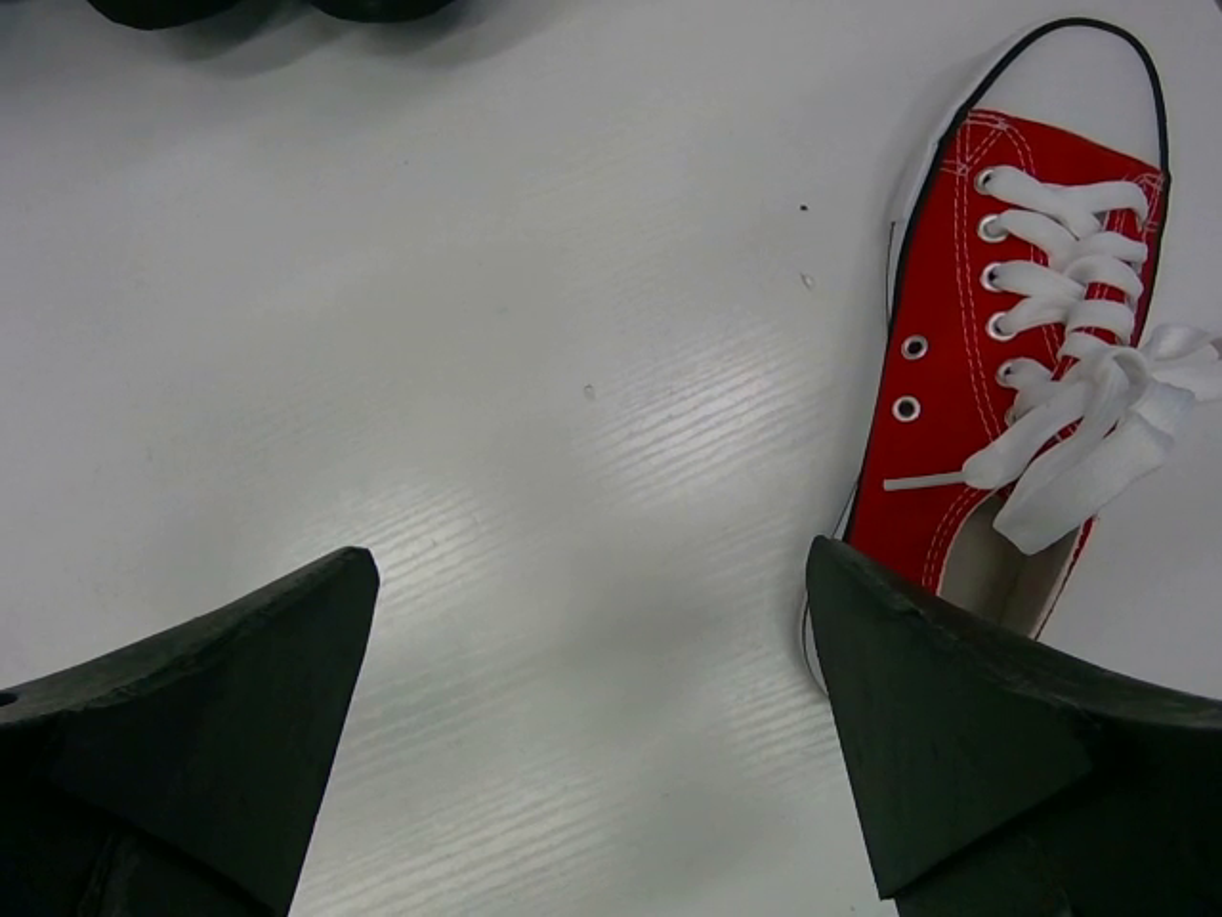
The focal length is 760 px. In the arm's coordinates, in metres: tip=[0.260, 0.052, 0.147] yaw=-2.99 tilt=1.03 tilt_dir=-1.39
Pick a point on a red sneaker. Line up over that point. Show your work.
Red sneaker: pixel (1020, 411)
Going straight down, the gripper lands at: (616, 572)
Offset right in the image ≈ 0.117 m
Offset up in the image ≈ 0.042 m
Image right, in the arm's axes = (cos(yaw), sin(yaw)) = (cos(-2.99), sin(-2.99)) = (-0.989, -0.151)
Image up, in the arm's axes = (-sin(yaw), cos(yaw)) = (0.151, -0.989)
Move = offset right · image right + offset up · image up = 0.117 · (-0.989, -0.151) + 0.042 · (0.151, -0.989) = (-0.109, -0.059) m
New position = tip + move = (0.260, 0.052) + (-0.109, -0.059) = (0.151, -0.007) m
Length of the move = √((-0.109)² + (-0.059)²) = 0.124 m
Lined up before moving (within 0.02 m)? 0.124 ≥ 0.02, so no
